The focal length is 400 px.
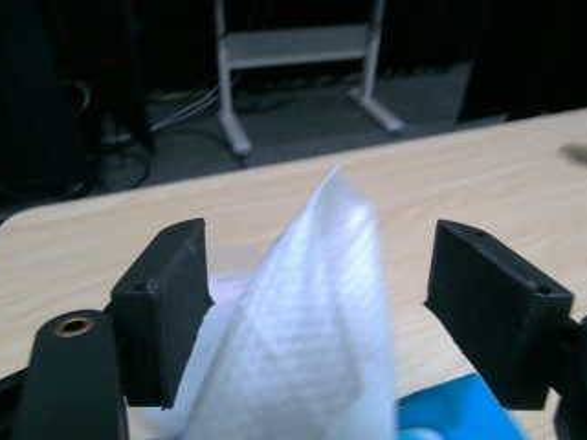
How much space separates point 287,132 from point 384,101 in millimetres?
651

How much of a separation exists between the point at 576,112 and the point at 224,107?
1.570m

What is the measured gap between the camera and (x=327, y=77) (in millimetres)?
2379

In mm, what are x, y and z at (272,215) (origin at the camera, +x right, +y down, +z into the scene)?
(-18, -4, 329)

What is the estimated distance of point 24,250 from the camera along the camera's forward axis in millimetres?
294

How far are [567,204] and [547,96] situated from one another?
124.2 centimetres

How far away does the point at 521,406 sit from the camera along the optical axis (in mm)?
73

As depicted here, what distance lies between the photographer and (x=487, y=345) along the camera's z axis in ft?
0.260

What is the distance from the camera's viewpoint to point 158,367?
70 mm

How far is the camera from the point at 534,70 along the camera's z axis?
1.370 meters

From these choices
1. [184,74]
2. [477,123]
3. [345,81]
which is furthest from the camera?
[345,81]

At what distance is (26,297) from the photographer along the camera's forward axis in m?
0.258

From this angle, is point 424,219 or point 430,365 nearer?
point 430,365

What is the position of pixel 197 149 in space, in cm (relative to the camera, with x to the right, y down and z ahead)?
(-42.3, -31.0, 173.8)

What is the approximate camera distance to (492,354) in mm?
77

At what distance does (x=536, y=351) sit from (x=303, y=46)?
1963mm
